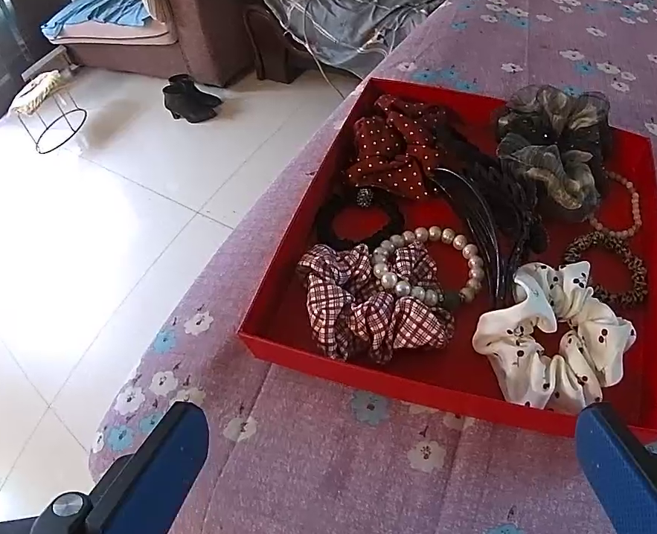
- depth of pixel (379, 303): 9 inches
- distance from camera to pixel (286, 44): 64 inches
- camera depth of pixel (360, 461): 9 inches
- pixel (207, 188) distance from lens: 61 inches
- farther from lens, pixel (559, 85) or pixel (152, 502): Pixel (559, 85)
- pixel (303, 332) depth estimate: 11 inches
